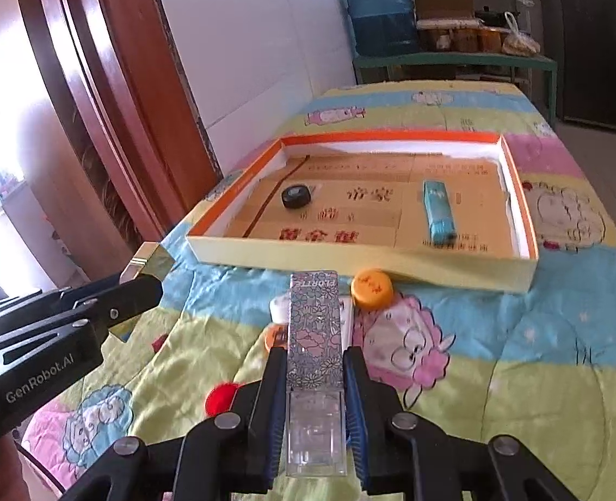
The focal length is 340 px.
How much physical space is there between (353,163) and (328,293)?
0.310 metres

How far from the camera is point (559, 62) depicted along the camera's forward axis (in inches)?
56.30

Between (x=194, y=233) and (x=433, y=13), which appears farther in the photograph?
(x=433, y=13)

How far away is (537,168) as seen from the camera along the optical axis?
0.330 metres

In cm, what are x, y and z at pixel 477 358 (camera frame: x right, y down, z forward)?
(10.5, 6.6, 18.1)

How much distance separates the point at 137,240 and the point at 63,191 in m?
0.212

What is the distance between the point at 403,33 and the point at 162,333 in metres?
1.326

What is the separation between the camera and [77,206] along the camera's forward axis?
0.557 metres

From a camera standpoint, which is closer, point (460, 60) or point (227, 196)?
point (227, 196)

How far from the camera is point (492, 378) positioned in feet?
0.551

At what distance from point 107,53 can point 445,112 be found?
1.750 feet

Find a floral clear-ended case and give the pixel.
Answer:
(314,362)

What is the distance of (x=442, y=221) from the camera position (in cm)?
26.7

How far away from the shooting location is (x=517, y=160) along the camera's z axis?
351 mm

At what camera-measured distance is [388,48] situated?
112.1 centimetres

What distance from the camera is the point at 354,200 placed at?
33.8cm

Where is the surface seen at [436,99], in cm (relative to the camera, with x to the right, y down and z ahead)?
(25.4, -30.6, 58.9)

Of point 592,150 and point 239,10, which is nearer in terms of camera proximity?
point 239,10
